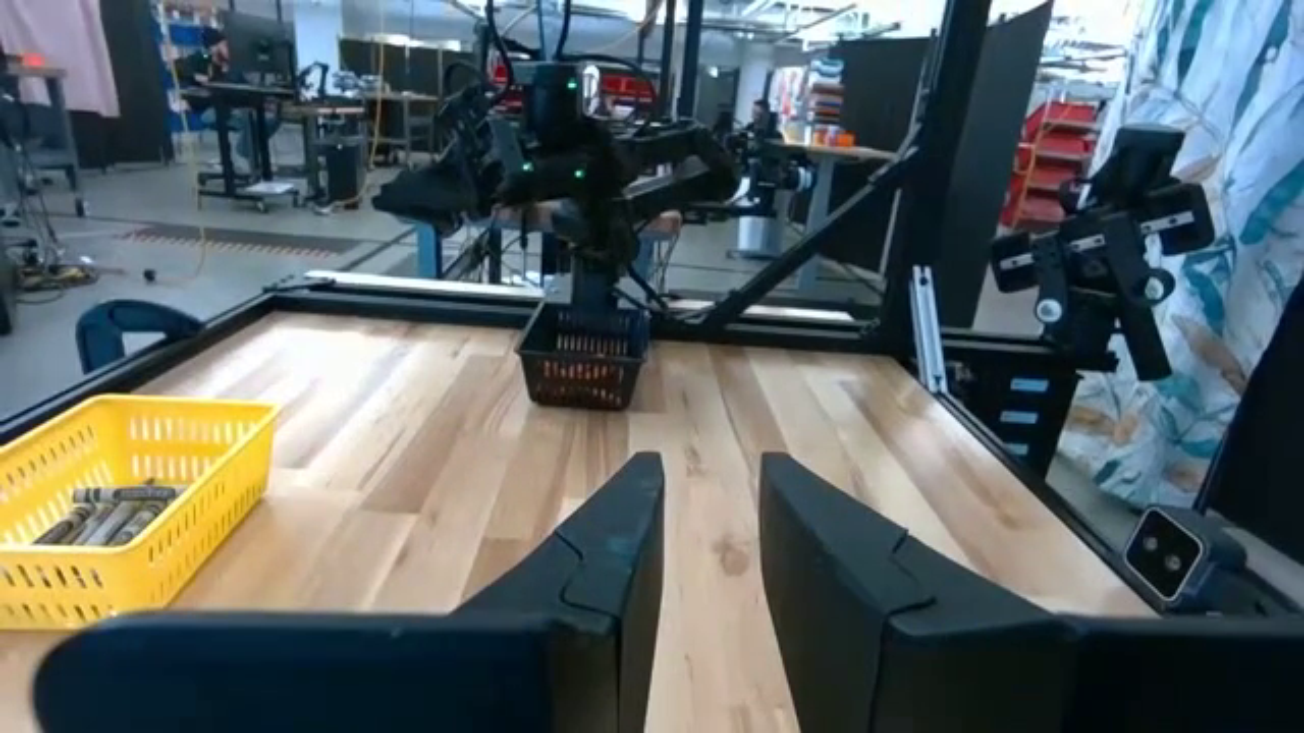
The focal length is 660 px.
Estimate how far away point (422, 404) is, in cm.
56.8
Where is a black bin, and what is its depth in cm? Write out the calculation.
Pixel: (585, 375)
Edges: (517, 351), (643, 362)
Span in pixels = √((643 − 517)² + (362 − 351)²) = 126 px
Actual span ≈ 10.6 cm
Distance = focal length × actual span ÷ span in pixels = 660 × 10.6 ÷ 126 = 55.5 cm
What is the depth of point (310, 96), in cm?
506.7
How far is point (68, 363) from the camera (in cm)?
250.0
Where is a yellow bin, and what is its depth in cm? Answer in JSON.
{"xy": [192, 444], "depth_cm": 41.3}
